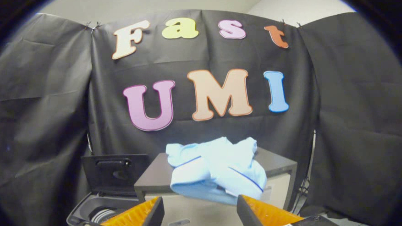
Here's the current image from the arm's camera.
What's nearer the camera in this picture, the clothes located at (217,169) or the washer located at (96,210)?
the clothes
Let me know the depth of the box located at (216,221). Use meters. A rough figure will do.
~0.26 meters
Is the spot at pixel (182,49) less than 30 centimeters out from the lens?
no
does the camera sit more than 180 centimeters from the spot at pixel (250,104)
no
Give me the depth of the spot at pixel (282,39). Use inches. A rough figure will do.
~34 inches
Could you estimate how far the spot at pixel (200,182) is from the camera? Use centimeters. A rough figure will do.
~23 centimeters
